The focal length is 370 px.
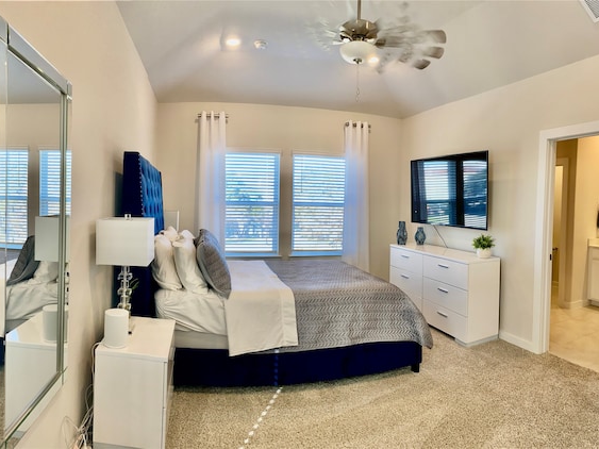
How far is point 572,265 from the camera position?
4791mm

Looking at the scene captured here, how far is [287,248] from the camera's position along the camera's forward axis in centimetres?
506

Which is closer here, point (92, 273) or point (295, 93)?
point (92, 273)

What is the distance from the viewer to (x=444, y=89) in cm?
424

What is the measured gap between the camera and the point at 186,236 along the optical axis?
10.9ft

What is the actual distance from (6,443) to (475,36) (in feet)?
13.4

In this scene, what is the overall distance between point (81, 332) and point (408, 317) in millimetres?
2157

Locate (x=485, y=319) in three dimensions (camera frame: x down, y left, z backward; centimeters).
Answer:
(94, -185, -362)

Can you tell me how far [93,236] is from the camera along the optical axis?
2.06m

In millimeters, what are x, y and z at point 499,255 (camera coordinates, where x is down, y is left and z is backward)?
(325, -2071, -3780)

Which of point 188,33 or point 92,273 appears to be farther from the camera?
point 188,33

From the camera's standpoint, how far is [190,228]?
190 inches

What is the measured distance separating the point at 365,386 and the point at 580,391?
5.16 feet

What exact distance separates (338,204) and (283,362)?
9.59 ft

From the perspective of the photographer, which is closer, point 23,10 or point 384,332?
point 23,10

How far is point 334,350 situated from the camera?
2692 millimetres

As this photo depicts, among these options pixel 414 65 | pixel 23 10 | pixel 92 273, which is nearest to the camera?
pixel 23 10

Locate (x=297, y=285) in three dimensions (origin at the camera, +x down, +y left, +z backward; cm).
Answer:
(48, 1, -291)

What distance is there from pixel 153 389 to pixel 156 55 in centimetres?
280

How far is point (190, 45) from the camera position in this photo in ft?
11.4

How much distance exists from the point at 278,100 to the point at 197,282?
3017 mm

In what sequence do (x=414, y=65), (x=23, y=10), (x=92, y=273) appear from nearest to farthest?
(x=23, y=10) → (x=92, y=273) → (x=414, y=65)

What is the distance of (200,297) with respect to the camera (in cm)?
254
